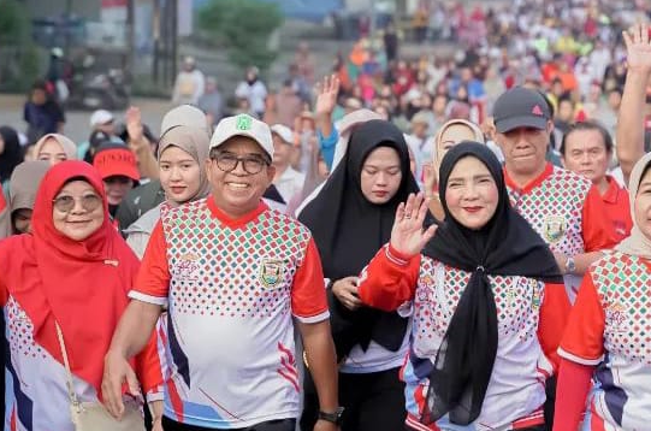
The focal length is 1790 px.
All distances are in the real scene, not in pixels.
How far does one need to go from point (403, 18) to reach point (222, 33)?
80.7 ft

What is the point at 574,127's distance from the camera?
342 inches

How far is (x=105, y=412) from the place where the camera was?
611 centimetres

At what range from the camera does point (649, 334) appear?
212 inches

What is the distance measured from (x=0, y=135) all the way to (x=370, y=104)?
16636 mm

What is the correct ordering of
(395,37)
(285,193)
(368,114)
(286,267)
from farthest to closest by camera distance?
(395,37)
(285,193)
(368,114)
(286,267)

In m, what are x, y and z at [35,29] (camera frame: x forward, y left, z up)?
(40.78, 6.52, 4.18)

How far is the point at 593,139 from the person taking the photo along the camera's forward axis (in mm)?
8446

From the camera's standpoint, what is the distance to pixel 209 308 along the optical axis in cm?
595

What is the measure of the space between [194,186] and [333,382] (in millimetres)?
1310

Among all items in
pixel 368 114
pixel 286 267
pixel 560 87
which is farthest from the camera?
pixel 560 87

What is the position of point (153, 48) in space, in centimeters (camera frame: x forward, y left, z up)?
(4471, 425, 412)

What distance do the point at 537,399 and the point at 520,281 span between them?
0.40m

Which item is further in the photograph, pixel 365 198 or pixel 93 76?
pixel 93 76

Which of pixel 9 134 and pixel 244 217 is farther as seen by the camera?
pixel 9 134

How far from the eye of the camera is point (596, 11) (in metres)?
67.2

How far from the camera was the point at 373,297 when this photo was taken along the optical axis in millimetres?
6283

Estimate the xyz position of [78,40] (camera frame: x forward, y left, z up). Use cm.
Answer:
(4142, 564, 400)

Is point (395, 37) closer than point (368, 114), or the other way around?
point (368, 114)

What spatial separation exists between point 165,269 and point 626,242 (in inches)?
60.3

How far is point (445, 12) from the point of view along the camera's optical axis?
6817cm

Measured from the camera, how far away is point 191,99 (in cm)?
3559

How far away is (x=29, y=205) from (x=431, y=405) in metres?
1.94
